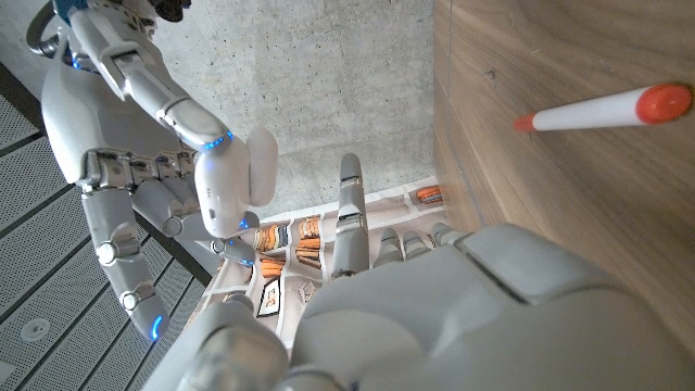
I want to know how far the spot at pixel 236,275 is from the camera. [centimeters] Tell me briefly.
About 89.5 centimetres.

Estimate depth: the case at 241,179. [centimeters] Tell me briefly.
About 13.7 centimetres.

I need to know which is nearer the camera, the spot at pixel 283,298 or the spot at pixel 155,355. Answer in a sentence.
That would be the spot at pixel 283,298.

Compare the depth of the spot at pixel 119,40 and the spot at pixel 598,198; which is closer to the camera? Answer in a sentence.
Pretty sure it's the spot at pixel 119,40.

